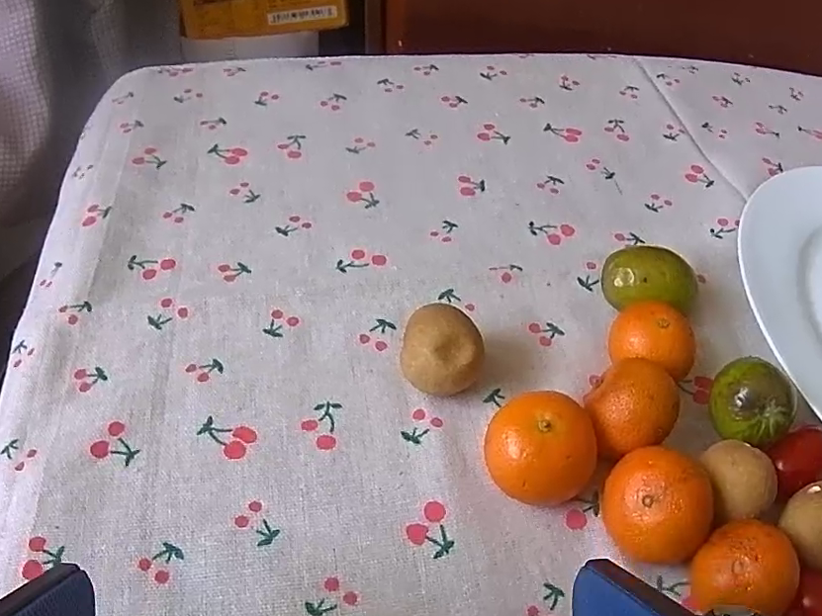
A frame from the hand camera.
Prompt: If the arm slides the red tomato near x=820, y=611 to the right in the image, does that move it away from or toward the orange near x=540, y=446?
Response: Away from

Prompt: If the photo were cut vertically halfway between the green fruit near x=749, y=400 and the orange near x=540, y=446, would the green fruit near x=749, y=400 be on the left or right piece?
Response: Right

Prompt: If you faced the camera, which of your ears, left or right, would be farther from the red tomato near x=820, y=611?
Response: Right

